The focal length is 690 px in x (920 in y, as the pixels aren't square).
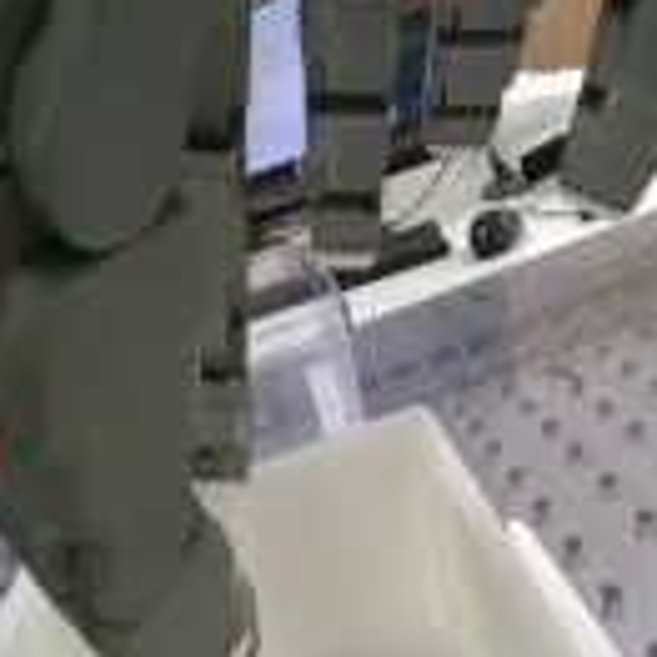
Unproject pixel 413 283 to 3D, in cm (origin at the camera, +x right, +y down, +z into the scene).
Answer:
(10.5, -4.1, 86.4)

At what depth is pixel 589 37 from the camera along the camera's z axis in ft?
8.752

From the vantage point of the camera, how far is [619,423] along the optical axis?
0.930ft

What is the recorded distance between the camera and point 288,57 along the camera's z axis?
1.107m

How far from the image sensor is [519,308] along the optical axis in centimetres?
43.8

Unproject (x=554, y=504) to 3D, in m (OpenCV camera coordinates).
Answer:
(0.082, 0.048, 0.250)

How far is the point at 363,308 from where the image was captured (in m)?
0.823

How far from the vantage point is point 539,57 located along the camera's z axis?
8.631 feet

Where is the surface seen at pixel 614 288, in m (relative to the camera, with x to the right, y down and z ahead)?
(0.172, -0.018, 0.421)

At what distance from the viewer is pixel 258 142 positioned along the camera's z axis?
1.117 m

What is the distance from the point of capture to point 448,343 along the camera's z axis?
1.387 ft

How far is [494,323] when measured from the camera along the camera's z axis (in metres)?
0.430
